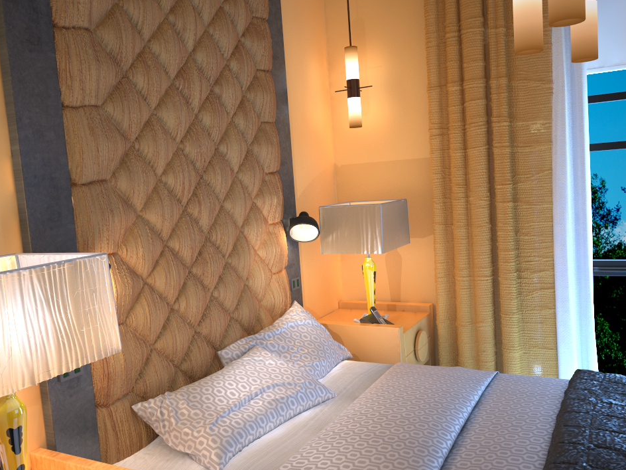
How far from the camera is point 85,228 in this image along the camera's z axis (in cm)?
224

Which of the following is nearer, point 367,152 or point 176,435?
point 176,435

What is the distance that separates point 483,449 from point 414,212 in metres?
2.14

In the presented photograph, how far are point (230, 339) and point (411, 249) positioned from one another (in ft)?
5.36

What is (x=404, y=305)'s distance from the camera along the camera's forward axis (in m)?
4.12

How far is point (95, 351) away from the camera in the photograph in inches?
64.8

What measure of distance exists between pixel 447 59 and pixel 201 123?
1.68m

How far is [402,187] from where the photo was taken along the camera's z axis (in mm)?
4120

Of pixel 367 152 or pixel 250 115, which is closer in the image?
pixel 250 115

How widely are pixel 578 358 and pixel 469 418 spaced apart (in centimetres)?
151

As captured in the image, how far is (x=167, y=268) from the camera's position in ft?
8.58

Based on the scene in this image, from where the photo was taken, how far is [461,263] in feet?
12.3

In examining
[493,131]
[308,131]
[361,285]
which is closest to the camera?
[493,131]

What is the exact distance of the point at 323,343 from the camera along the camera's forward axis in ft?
10.7

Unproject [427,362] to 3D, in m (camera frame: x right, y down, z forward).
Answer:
(0.79, 0.87, 4.04)

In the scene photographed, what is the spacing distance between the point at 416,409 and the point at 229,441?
0.78m

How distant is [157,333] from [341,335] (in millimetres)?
1423

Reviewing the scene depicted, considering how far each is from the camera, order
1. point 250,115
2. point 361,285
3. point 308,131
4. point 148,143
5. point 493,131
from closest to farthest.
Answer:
point 148,143 < point 250,115 < point 493,131 < point 308,131 < point 361,285

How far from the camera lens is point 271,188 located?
3393 mm

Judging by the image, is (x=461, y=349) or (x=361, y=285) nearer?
(x=461, y=349)

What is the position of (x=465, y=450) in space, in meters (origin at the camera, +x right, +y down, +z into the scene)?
(0.57, 0.81, 2.20)

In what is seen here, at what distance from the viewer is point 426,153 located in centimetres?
401

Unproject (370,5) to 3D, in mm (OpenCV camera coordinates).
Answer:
(395, -1580, 4078)
